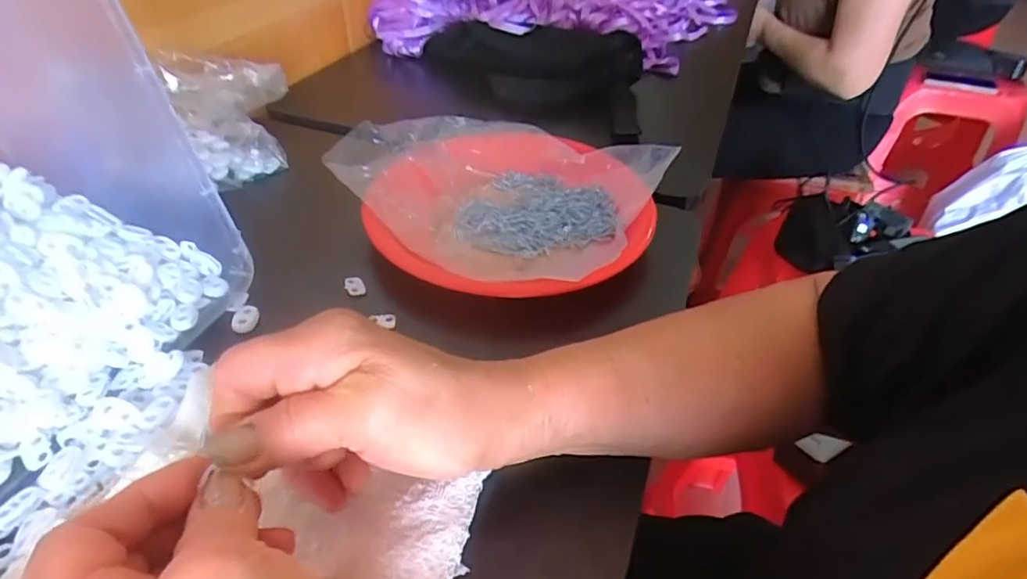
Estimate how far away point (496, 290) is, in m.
0.44
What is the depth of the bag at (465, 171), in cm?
48.3
